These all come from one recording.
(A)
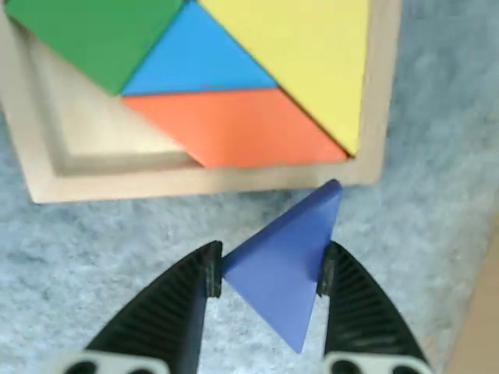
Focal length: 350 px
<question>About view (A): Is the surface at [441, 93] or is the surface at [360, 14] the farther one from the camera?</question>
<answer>The surface at [441, 93]</answer>
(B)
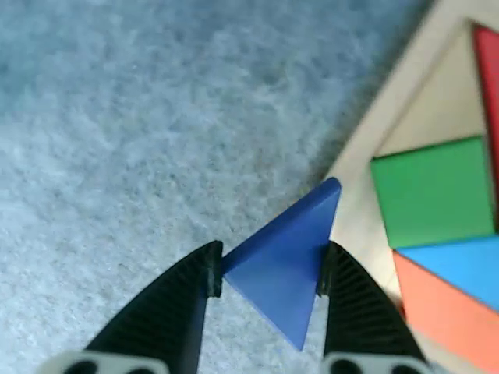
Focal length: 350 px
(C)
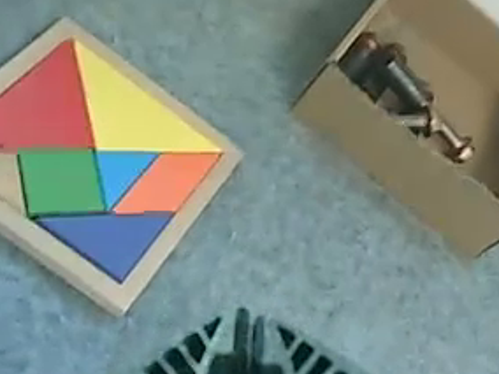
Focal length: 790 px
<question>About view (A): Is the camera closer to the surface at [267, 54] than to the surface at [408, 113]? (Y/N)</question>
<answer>Y</answer>
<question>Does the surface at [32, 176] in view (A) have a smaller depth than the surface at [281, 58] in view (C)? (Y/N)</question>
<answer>Y</answer>
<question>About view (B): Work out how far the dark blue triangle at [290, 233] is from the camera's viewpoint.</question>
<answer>Approx. 0.113 m</answer>
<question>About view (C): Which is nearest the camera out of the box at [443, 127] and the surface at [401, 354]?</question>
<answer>The surface at [401, 354]</answer>
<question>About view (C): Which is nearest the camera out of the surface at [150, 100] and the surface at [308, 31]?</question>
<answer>The surface at [150, 100]</answer>
